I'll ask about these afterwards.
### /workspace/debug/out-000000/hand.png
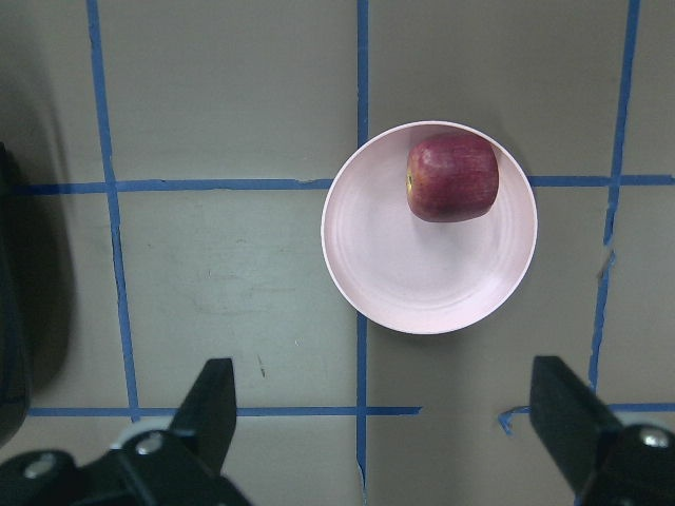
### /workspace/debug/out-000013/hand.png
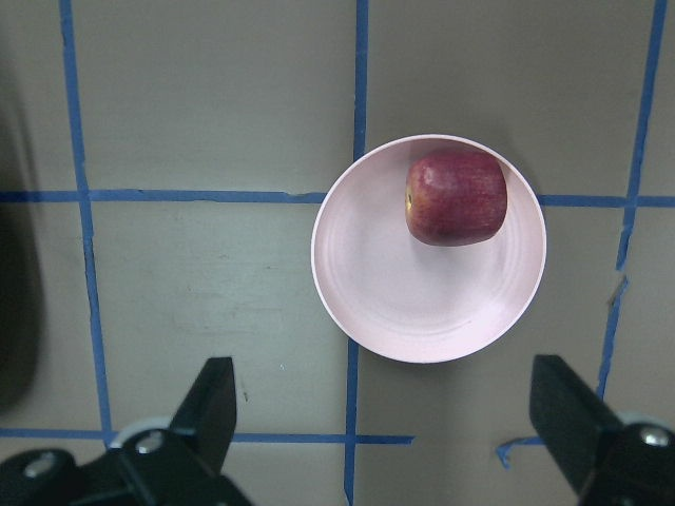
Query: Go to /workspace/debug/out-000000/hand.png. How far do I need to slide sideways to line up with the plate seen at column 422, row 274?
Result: 5.5 centimetres right
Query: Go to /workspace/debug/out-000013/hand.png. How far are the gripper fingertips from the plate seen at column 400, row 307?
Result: 28.7 centimetres
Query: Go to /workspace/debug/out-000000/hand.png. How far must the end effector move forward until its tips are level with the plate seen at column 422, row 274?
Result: 31.4 centimetres
